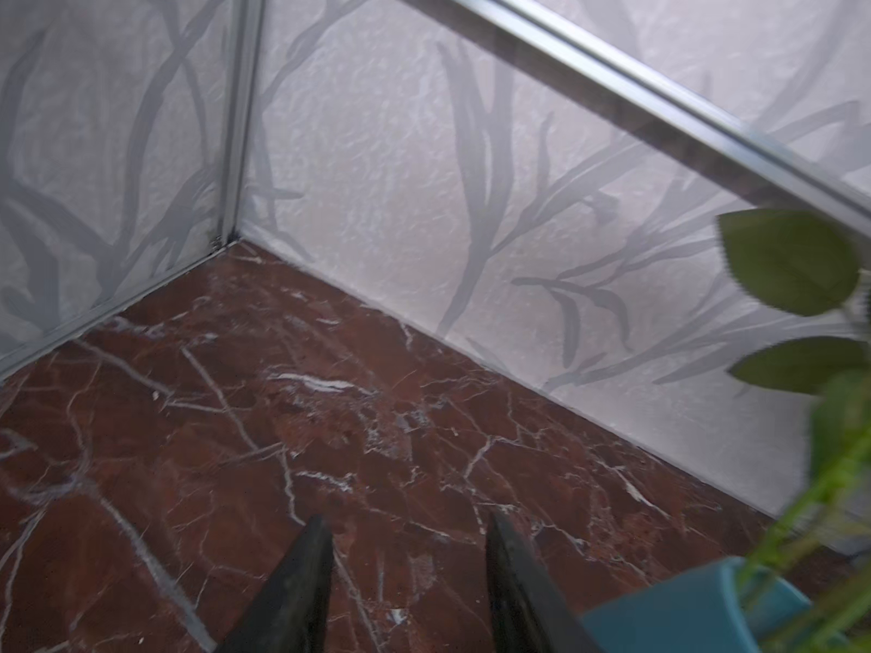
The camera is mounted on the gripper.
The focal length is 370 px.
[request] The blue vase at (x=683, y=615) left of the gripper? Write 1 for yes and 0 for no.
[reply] 0
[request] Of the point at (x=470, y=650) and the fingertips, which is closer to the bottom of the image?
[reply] the point at (x=470, y=650)
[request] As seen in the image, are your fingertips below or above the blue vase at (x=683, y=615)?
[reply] above
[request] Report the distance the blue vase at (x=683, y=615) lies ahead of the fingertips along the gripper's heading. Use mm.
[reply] 25 mm
